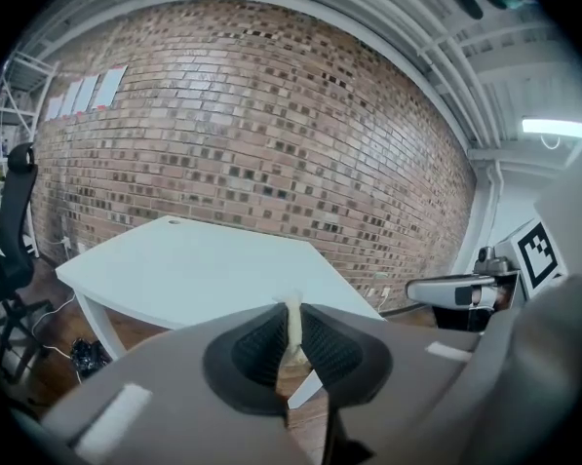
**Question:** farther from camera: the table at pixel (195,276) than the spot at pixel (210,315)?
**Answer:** Yep

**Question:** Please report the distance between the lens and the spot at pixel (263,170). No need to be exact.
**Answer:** 28 inches

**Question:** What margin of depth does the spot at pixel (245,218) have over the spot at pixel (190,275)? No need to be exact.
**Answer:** 18 inches

